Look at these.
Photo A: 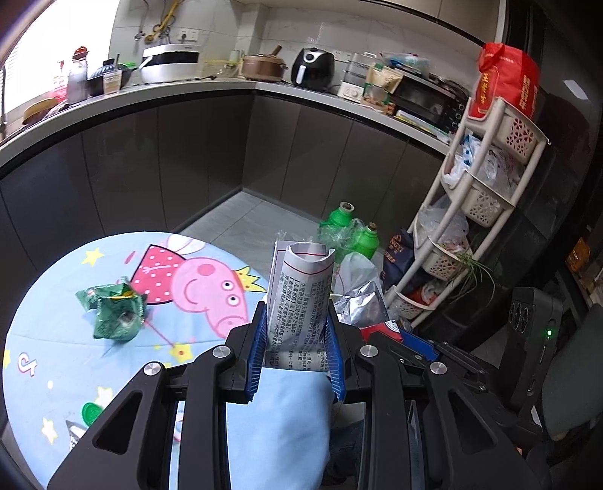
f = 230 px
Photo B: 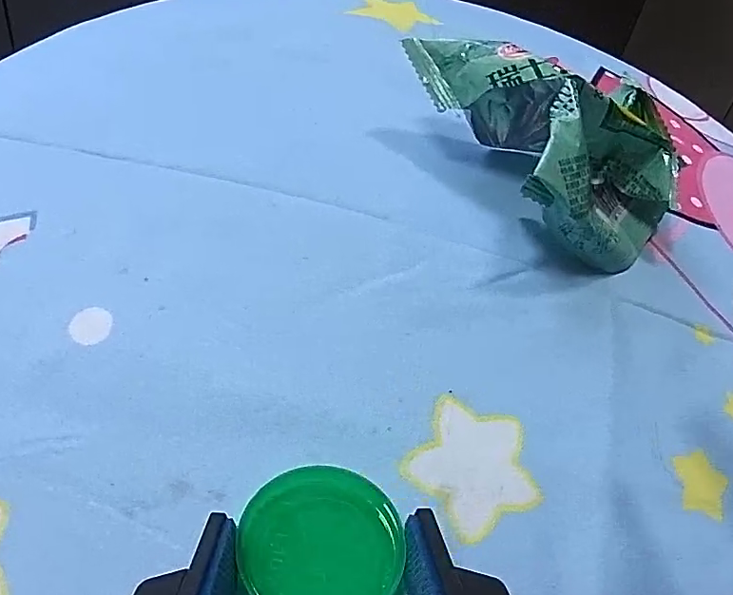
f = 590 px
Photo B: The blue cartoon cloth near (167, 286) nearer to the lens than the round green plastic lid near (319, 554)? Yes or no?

no

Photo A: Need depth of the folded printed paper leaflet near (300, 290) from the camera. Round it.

4in

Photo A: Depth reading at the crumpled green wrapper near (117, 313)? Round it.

9in

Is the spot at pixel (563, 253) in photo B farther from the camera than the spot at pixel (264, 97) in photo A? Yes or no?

no

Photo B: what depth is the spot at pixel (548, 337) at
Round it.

7in

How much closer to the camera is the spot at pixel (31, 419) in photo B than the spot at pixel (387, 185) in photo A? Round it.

40in

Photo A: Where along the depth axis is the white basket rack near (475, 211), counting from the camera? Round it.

23in

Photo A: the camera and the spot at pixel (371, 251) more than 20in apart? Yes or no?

yes

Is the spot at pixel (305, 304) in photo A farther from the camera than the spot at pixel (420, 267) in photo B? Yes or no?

no

